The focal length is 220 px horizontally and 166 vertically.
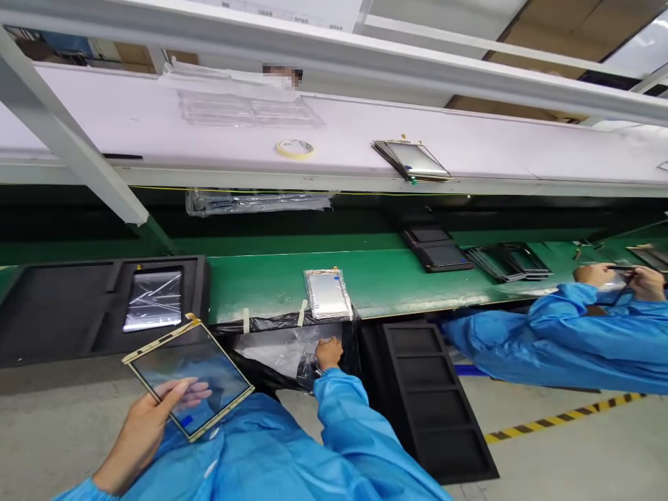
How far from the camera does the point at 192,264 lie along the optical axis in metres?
0.569

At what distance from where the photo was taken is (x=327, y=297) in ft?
2.516

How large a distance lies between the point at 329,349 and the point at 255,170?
65.0cm

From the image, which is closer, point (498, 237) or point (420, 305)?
point (420, 305)

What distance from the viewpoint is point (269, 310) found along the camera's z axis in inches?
27.05

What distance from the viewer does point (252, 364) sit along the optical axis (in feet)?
2.347

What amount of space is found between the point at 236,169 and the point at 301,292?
555 millimetres

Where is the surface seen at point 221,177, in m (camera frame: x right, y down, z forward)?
(-0.227, -0.194, 0.400)

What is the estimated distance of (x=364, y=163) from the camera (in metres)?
0.524

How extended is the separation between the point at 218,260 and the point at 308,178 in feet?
1.771

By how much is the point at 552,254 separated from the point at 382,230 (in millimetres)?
872

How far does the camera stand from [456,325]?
126.6cm

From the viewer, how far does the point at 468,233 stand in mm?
1241

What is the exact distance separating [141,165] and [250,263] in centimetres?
51.3

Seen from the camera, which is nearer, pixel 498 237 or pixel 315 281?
pixel 315 281

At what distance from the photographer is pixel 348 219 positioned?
1.435 m

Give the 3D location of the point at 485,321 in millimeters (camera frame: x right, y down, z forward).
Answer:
(721, 455, 1201)

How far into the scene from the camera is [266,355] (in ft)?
2.860

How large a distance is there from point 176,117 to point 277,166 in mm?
289

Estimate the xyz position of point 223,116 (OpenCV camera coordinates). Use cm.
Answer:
(-28.1, -45.4, 50.2)
